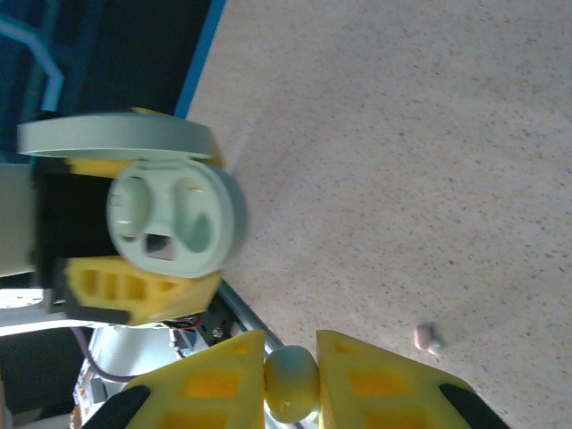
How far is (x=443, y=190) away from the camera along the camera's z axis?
32.0 cm

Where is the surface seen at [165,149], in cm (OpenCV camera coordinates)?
(-3.2, -1.8, 9.1)

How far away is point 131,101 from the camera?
26.82 inches

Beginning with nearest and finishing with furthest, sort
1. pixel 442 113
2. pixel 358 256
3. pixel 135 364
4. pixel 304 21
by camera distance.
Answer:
pixel 442 113 → pixel 358 256 → pixel 304 21 → pixel 135 364

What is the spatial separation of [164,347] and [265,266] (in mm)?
311

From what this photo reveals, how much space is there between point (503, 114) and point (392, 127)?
0.102 m

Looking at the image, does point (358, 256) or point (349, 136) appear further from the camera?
point (349, 136)

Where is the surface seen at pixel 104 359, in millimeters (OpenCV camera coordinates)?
(-361, 279, 683)

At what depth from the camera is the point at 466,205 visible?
0.999 ft

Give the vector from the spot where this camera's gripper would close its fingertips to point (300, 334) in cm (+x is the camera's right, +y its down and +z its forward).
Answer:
(1.5, 10.4, 32.2)

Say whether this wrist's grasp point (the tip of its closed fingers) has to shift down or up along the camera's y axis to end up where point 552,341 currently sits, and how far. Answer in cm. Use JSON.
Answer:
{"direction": "down", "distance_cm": 5.5}

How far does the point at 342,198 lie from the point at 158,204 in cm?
29.8

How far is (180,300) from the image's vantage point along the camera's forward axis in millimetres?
127

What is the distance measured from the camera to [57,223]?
15.6cm

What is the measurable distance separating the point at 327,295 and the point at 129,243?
0.298 meters

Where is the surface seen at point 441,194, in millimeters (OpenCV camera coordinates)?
(142, -22, 322)

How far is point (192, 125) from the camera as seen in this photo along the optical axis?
98 mm

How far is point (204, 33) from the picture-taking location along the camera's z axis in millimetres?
684

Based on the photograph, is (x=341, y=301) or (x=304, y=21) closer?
(x=341, y=301)

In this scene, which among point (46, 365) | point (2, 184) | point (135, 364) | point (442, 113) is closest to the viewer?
point (2, 184)

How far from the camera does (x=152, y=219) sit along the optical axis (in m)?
0.121

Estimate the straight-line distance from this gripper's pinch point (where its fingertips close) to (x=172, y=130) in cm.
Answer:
6.6

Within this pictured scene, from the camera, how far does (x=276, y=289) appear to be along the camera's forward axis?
0.451 m

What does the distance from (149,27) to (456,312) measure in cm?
68.7

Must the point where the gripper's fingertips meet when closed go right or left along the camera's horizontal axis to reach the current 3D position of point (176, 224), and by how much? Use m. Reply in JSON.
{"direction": "left", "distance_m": 0.038}

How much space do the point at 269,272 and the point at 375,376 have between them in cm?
39.8

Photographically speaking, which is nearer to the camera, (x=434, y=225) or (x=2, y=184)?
(x=2, y=184)
